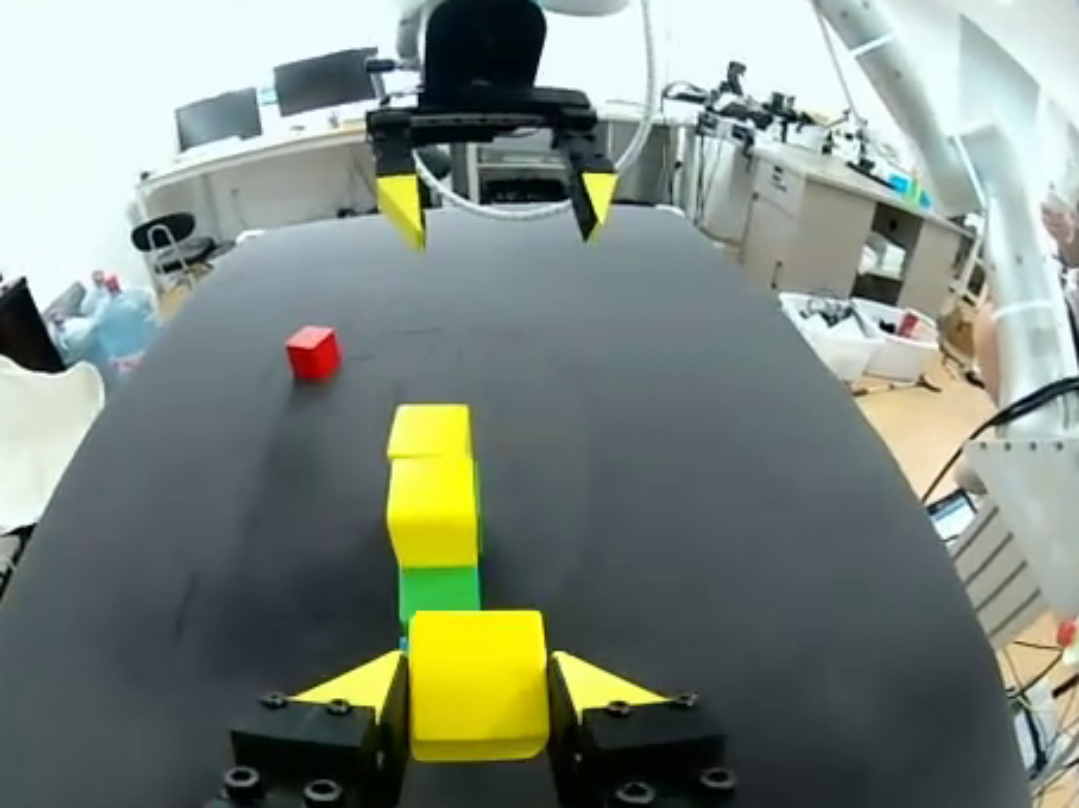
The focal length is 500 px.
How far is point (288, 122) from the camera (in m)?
2.314
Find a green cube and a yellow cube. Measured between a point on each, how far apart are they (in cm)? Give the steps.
Green cube: pixel (450, 590), depth: about 18.3 cm
Yellow cube: pixel (431, 505), depth: about 17.5 cm
Difference in the image plane: about 3.3 cm
Depth difference = 18.3 - 17.5 = 0.8 cm
Total distance = sqrt(difference in the image plane^2 + depth difference^2) = sqrt(3.3^2 + 0.8^2) = 3.4 cm
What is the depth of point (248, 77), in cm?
215.4
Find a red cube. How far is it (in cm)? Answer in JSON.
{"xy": [314, 352], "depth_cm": 36.6}
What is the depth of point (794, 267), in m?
1.566
